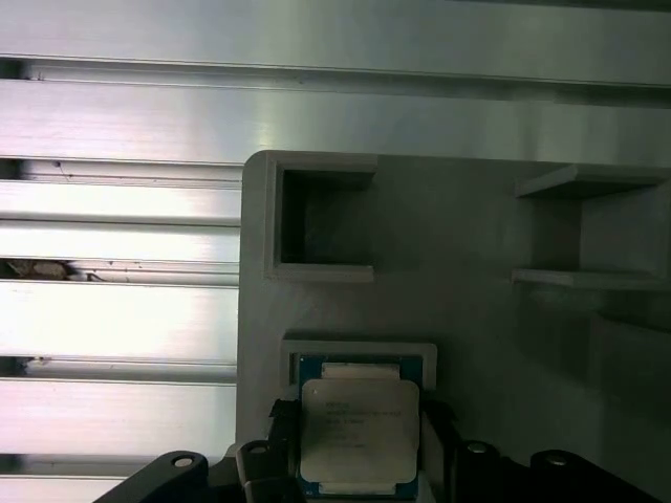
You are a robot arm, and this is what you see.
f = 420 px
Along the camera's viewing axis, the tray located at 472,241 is 0.16 metres out.
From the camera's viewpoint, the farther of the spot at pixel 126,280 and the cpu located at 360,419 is the spot at pixel 126,280.
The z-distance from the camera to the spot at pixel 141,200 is 0.17 metres.
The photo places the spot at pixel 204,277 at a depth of 0.17 metres.
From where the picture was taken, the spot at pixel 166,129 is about 0.16 metres away.
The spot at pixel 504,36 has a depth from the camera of 0.17 metres.
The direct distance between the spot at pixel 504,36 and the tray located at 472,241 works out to 0.09 metres.
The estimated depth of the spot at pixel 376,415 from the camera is 0.14 metres.
